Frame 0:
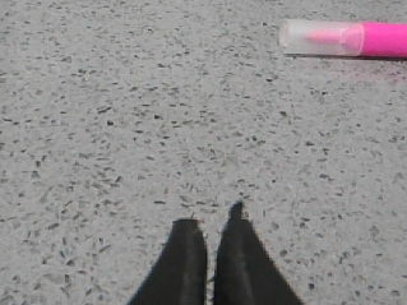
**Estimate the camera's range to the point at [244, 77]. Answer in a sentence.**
The range from the camera to the point at [244, 77] is 25.8 cm.

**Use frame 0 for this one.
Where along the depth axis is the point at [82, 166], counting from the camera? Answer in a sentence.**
The estimated depth of the point at [82, 166] from the camera is 20.3 cm.

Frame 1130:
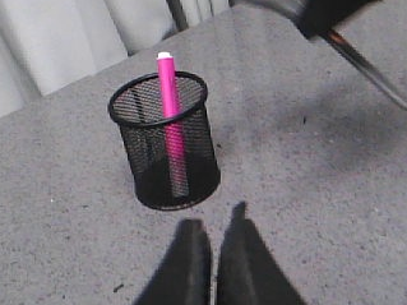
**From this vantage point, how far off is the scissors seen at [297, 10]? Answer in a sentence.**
The z-distance from the camera to the scissors seen at [297, 10] is 46.4 cm.

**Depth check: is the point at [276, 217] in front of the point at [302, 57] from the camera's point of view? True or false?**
true

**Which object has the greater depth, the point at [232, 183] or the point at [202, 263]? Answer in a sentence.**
Out of the point at [232, 183] and the point at [202, 263], the one further from the camera is the point at [232, 183].

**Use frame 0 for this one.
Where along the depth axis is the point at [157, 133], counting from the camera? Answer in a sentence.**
The image puts the point at [157, 133] at a depth of 22.1 cm.

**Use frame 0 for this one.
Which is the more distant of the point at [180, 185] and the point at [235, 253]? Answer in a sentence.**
Of the pair the point at [180, 185] and the point at [235, 253], the one farther out is the point at [180, 185].

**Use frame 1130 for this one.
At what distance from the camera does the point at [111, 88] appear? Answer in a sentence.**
The point at [111, 88] is at a depth of 77.7 cm.

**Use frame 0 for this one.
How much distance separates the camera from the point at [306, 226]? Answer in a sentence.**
Along the camera's viewing axis, the point at [306, 226] is 19.8 cm out.

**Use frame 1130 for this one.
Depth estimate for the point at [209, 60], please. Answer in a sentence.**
The estimated depth of the point at [209, 60] from the camera is 80.2 cm.

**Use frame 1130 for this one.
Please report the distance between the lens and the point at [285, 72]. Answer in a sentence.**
The distance from the camera to the point at [285, 72] is 74.9 cm.

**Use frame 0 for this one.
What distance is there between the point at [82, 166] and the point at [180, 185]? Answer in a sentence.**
A straight line from the point at [82, 166] to the point at [180, 185] would be 3.2 cm long.

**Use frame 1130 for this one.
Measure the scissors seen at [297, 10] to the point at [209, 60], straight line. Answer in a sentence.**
distance from the scissors seen at [297, 10] to the point at [209, 60] is roughly 34.4 cm

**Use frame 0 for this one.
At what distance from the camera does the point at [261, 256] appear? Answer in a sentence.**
Relative to the camera, the point at [261, 256] sits at a depth of 9.8 cm.

